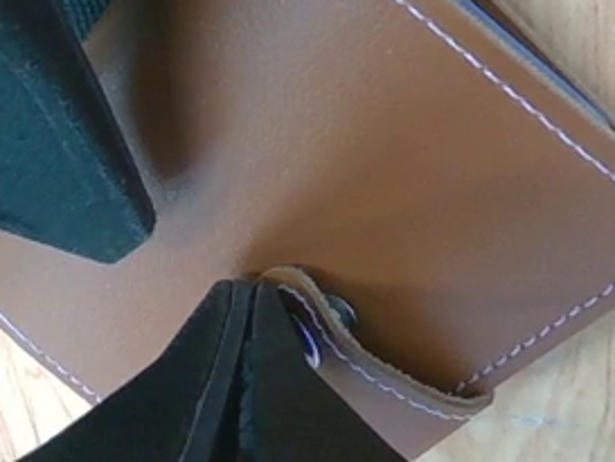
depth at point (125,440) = 9 cm
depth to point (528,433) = 16 cm
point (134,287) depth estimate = 16 cm
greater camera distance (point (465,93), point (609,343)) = point (609,343)
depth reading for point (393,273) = 14 cm
